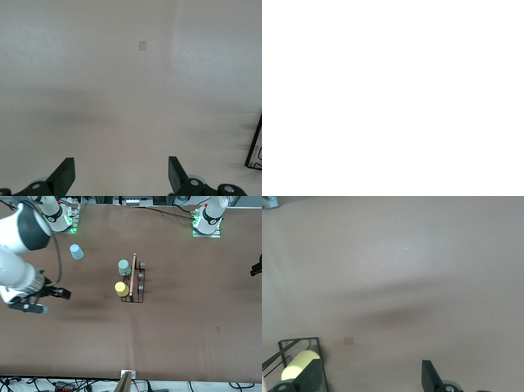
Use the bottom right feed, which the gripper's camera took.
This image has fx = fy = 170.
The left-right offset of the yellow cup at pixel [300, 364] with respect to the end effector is 7.8 inches to the left.
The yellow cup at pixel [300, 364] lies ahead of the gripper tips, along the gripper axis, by 9.8 inches.
